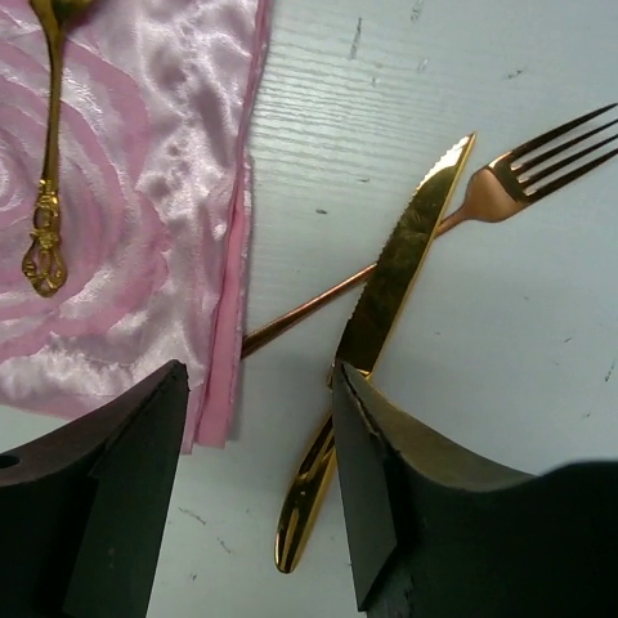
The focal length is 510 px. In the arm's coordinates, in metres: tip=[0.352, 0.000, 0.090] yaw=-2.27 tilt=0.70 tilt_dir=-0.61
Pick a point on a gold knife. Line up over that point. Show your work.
Gold knife: at (370, 327)
Going straight down, the gripper lands at: (279, 321)
Gap right in the picture ≈ 0.040 m
Gap up in the picture ≈ -0.001 m
Picture right, in the arm's axes = (cos(yaw), sin(yaw)) = (cos(-2.27), sin(-2.27)) = (-0.644, -0.765)
Picture up, in the arm's axes = (-sin(yaw), cos(yaw)) = (0.765, -0.644)
Move = gap right × picture right + gap up × picture up = 0.040 × (-0.644, -0.765) + (-0.001) × (0.765, -0.644) = (-0.027, -0.030) m
New position = tip + move = (0.352, 0.000) + (-0.027, -0.030) = (0.325, -0.030) m
Distance to move = √((-0.027)² + (-0.030)²) = 0.040 m
Lined up to begin with (within 0.02 m)? 0.040 ≥ 0.02, so no
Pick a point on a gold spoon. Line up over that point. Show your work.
Gold spoon: at (43, 267)
Going straight down, the gripper lands at: (279, 321)
Gap right in the picture ≈ -0.104 m
Gap up in the picture ≈ 0.023 m
Picture right, in the arm's axes = (cos(yaw), sin(yaw)) = (cos(-2.27), sin(-2.27)) = (-0.644, -0.765)
Picture up, in the arm's axes = (-sin(yaw), cos(yaw)) = (0.765, -0.644)
Move = gap right × picture right + gap up × picture up = -0.104 × (-0.644, -0.765) + 0.023 × (0.765, -0.644) = (0.085, 0.065) m
New position = tip + move = (0.352, 0.000) + (0.085, 0.065) = (0.437, 0.065) m
Distance to move = √(0.085² + 0.065²) = 0.107 m
Lined up to begin with (within 0.02 m)? 0.107 ≥ 0.02, so no
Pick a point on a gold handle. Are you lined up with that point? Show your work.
Gold handle: at (312, 479)
Going straight down, the gripper lands at: (279, 321)
Gap right in the picture ≈ 0.016 m
Gap up in the picture ≈ -0.077 m
Picture right, in the arm's axes = (cos(yaw), sin(yaw)) = (cos(-2.27), sin(-2.27)) = (-0.644, -0.765)
Picture up, in the arm's axes = (-sin(yaw), cos(yaw)) = (0.765, -0.644)
Move = gap right × picture right + gap up × picture up = 0.016 × (-0.644, -0.765) + (-0.077) × (0.765, -0.644) = (-0.069, 0.037) m
New position = tip + move = (0.352, 0.000) + (-0.069, 0.037) = (0.283, 0.037) m
Distance to move = √((-0.069)² + 0.037²) = 0.078 m
Lined up (within 0.02 m)? 0.078 ≥ 0.02, so no
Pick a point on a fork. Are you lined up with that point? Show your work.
Fork: at (504, 187)
Going straight down, the gripper lands at: (279, 321)
Gap right in the picture ≈ 0.092 m
Gap up in the picture ≈ 0.058 m
Picture right, in the arm's axes = (cos(yaw), sin(yaw)) = (cos(-2.27), sin(-2.27)) = (-0.644, -0.765)
Picture up, in the arm's axes = (-sin(yaw), cos(yaw)) = (0.765, -0.644)
Move = gap right × picture right + gap up × picture up = 0.092 × (-0.644, -0.765) + 0.058 × (0.765, -0.644) = (-0.015, -0.108) m
New position = tip + move = (0.352, 0.000) + (-0.015, -0.108) = (0.337, -0.108) m
Distance to move = √((-0.015)² + (-0.108)²) = 0.109 m
Lined up (within 0.02 m)? 0.109 ≥ 0.02, so no
